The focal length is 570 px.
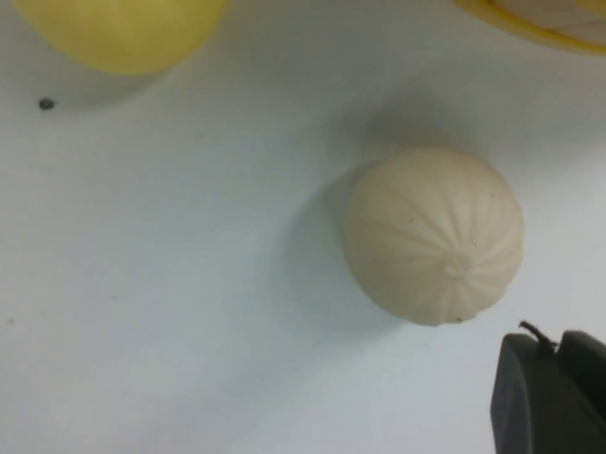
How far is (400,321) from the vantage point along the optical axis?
0.188m

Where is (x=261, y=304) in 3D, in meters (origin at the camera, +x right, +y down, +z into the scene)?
(-0.013, 0.025, 0.185)

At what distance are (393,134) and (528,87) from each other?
0.140 ft

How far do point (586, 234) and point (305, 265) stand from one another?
92mm

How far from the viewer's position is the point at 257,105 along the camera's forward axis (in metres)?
0.170

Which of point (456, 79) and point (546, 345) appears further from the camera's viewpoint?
point (456, 79)

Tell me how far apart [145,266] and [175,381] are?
0.041 metres

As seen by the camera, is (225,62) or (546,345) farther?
(225,62)

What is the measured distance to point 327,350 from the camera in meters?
0.190

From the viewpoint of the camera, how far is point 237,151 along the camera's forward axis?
6.82 inches

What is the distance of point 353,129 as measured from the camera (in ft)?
0.566

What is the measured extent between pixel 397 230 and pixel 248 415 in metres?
0.088

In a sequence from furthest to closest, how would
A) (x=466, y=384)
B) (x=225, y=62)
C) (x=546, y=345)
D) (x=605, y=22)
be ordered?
1. (x=466, y=384)
2. (x=225, y=62)
3. (x=605, y=22)
4. (x=546, y=345)

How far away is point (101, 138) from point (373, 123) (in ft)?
0.265

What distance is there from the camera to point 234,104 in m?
0.170

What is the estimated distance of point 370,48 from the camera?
16.7cm

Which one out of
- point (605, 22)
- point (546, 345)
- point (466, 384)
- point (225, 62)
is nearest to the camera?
point (546, 345)

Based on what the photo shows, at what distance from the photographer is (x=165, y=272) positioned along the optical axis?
18.2cm

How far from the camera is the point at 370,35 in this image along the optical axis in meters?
0.166

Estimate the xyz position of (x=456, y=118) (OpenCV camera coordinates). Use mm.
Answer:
(47, -33, 173)

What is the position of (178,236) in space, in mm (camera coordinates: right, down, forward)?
(-39, 3, 179)

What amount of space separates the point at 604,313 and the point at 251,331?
0.119 metres
